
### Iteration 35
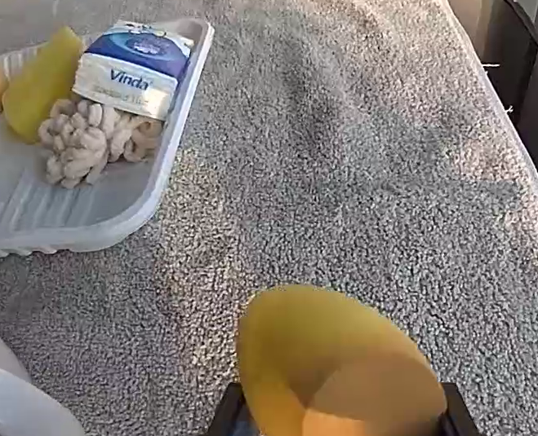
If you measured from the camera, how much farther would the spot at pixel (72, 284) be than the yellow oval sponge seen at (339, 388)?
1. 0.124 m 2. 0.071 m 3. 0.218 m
1
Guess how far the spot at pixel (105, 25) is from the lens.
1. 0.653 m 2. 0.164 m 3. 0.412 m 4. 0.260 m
3
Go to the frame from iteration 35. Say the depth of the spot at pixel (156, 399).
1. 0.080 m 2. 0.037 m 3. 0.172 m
3
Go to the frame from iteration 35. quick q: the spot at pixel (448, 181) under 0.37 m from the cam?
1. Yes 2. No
1

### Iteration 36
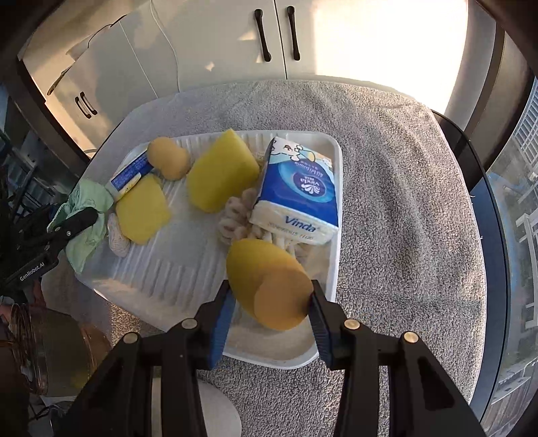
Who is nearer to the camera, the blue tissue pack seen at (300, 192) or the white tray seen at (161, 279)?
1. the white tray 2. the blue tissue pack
2
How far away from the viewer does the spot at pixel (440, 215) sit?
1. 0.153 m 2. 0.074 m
1
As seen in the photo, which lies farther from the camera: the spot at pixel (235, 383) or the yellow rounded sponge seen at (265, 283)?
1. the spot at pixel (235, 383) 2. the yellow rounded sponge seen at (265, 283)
1
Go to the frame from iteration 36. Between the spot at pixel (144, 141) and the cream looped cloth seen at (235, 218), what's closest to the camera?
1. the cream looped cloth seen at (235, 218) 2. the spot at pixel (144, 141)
1
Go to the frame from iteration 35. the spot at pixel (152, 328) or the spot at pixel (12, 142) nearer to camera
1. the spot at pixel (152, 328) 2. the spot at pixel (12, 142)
1
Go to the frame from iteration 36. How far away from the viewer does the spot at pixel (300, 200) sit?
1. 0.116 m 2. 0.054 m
1
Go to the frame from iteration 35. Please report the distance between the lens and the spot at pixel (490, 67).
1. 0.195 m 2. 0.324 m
2
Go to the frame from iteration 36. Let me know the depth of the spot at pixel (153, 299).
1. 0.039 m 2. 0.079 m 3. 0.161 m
3
